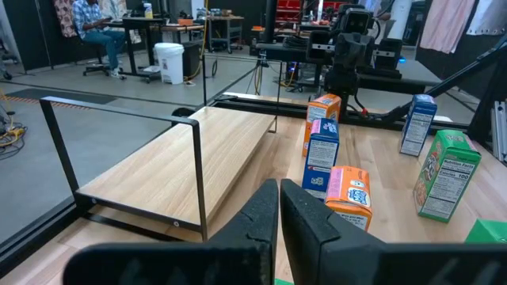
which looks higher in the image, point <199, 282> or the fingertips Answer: the fingertips
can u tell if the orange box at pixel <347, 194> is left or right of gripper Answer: right
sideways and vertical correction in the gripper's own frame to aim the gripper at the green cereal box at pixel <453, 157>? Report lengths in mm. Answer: 259 to the right, 80 down
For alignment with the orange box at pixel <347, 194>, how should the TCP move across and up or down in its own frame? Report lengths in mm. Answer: 76 to the right, 71 down
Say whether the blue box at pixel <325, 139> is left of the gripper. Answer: no
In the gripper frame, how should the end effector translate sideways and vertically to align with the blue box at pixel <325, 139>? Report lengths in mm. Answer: 88 to the right, 63 down
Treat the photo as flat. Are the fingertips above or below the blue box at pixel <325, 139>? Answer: below
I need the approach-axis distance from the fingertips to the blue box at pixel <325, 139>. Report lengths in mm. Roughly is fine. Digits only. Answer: 250
